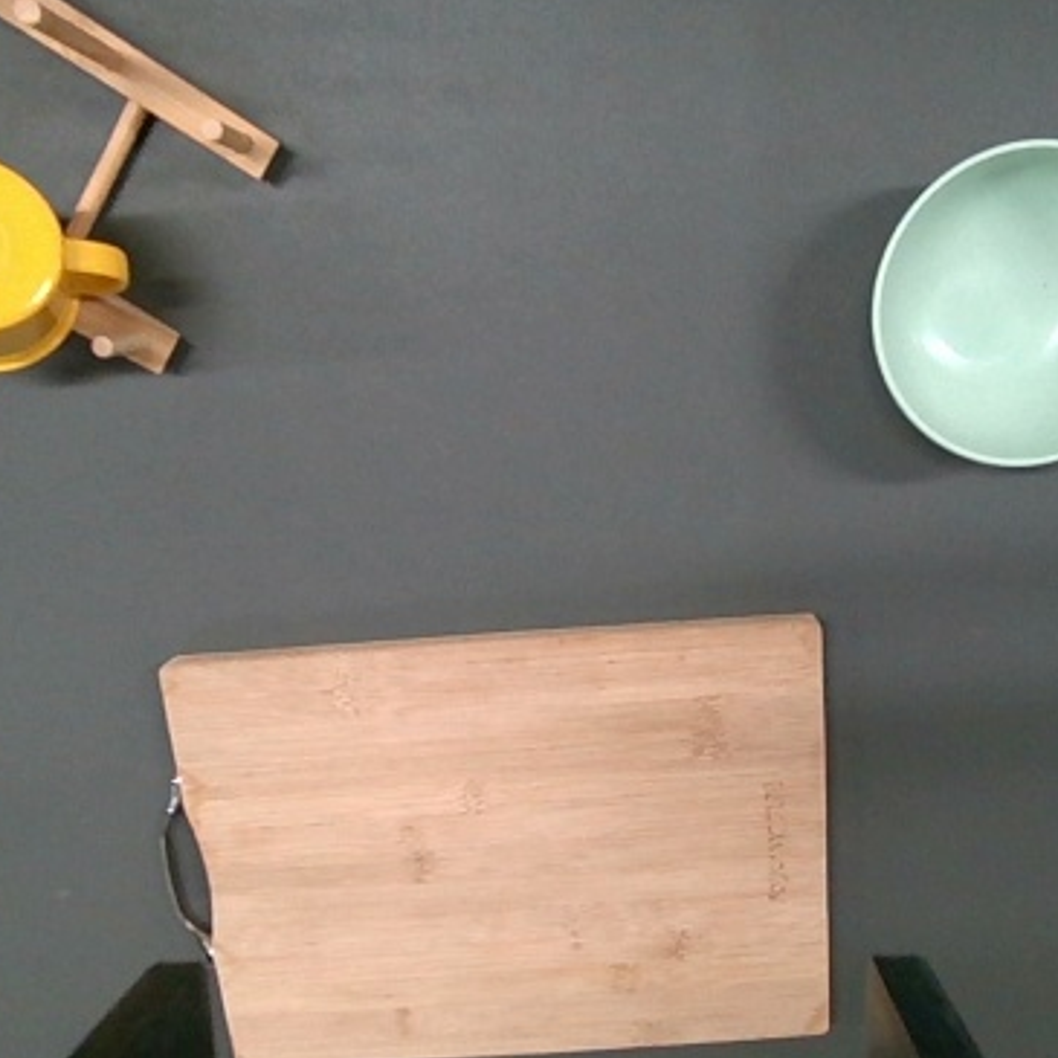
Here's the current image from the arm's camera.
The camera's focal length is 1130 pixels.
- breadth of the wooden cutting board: 324 mm
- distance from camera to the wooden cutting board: 583 mm
